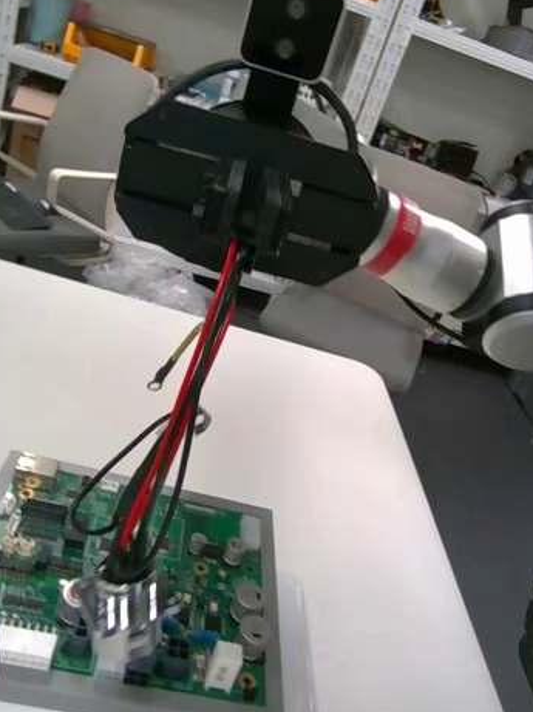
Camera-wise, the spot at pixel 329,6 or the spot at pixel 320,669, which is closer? spot at pixel 329,6
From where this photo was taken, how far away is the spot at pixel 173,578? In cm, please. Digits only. 37.7
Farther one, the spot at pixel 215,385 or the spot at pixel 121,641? spot at pixel 215,385
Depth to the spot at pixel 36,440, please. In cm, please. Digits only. 66.2
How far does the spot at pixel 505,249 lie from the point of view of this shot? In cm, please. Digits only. 48.9
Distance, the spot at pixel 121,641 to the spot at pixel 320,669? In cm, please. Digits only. 27.0
